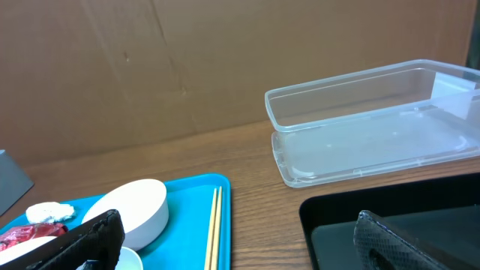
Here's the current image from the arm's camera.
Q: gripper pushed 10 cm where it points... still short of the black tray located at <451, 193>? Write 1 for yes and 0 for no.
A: 1
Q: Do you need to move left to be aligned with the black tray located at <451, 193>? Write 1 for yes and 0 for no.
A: 0
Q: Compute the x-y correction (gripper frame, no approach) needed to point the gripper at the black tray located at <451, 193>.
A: 24.7 cm right, then 10.8 cm down
